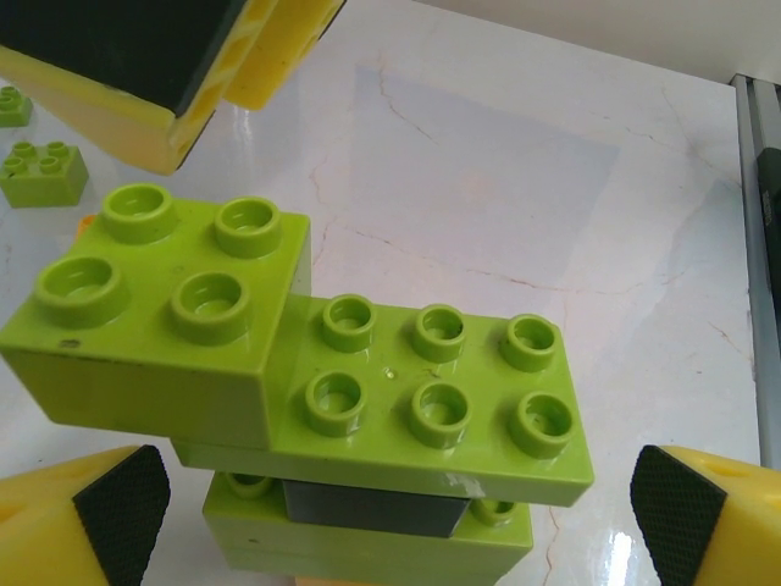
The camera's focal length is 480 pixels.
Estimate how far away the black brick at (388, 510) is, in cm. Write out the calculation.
Physical span: about 3.1 cm
Edges: (286, 500), (458, 518)
Span in the image = sqrt((458 - 286)^2 + (518 - 500)^2) = 173 px
Distance from the camera = focal length * physical span / span in the image = 480 * 3.1 / 173 = 8.6 cm
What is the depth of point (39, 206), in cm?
25.7
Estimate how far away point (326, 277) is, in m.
0.244
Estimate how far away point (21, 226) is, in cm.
24.6
